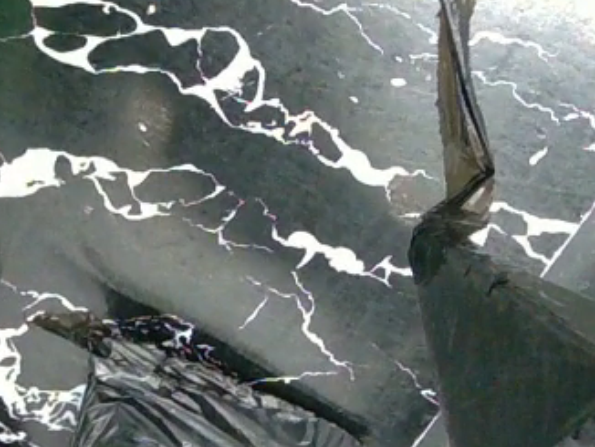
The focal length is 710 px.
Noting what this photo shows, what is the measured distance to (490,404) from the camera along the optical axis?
0.385 feet

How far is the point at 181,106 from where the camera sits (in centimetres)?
23.3

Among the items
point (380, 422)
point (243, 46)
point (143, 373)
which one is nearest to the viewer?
point (243, 46)

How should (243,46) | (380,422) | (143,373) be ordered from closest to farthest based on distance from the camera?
(243,46) → (143,373) → (380,422)

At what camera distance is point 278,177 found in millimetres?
245

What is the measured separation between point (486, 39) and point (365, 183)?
6.1 centimetres

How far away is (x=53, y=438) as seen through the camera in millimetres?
276

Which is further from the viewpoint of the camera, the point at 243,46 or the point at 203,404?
the point at 203,404

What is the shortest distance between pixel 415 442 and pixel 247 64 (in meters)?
0.158

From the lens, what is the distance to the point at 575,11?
0.232 m

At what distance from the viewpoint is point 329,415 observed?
0.919 feet

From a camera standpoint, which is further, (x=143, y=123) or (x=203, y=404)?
(x=203, y=404)

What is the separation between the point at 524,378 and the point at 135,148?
0.538 feet

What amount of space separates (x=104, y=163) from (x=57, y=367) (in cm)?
8.3

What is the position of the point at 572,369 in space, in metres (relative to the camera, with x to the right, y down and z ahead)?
(0.033, 0.017, 0.093)

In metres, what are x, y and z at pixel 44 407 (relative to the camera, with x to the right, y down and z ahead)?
(-0.097, 0.070, 0.271)

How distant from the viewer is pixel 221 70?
0.230 meters

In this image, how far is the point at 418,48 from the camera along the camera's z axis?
0.762ft

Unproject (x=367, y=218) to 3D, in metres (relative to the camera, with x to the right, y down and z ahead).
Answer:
(0.024, -0.002, 0.252)

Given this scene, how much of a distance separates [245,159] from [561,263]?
0.117m

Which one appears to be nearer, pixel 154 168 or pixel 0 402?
pixel 154 168

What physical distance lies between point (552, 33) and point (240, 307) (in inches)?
5.51

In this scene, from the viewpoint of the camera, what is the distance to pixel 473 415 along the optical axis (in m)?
0.124
